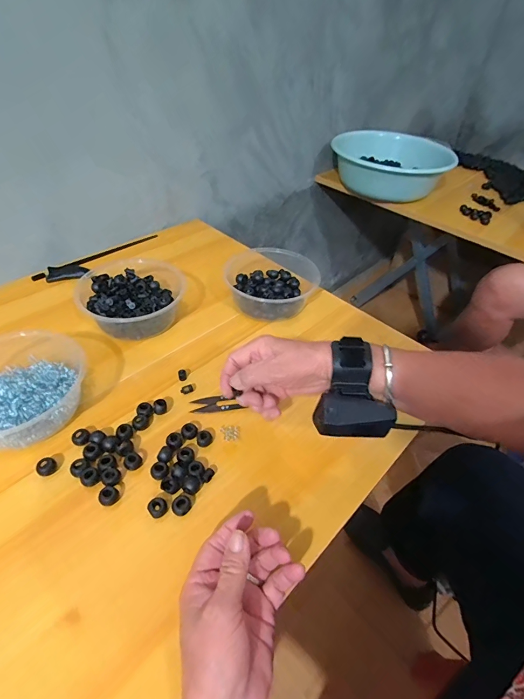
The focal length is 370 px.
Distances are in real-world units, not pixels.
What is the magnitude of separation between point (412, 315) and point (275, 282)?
86.4 centimetres

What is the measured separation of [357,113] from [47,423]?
0.96 meters

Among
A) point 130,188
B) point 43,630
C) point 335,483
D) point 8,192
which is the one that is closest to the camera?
point 43,630

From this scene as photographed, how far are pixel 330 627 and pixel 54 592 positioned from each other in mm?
568

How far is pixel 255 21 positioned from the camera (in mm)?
613

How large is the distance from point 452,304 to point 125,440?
3.823 feet

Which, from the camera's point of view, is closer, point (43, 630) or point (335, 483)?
point (43, 630)

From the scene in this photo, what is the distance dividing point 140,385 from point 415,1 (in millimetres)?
1022

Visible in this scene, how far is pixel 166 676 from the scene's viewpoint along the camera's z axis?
0.875ft

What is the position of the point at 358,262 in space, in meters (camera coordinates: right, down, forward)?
(0.338, -0.304, 1.294)

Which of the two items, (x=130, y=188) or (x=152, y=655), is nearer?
(x=152, y=655)

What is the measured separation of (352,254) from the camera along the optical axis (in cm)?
126.5

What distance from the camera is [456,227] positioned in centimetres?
76.7

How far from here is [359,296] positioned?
128.4cm

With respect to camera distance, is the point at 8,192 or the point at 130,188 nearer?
the point at 8,192

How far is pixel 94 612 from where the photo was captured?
285 mm

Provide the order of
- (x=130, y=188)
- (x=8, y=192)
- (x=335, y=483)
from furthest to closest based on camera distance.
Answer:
(x=130, y=188) > (x=8, y=192) > (x=335, y=483)

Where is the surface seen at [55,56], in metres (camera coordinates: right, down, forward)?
(-0.262, -0.373, 0.469)

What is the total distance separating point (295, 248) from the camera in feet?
3.50

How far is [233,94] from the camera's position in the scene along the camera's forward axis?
661mm

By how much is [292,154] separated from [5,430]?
2.546 feet

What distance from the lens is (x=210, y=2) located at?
0.54 metres

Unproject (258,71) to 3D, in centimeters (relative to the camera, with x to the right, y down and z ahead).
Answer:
(-0.6, -50.2, 66.6)
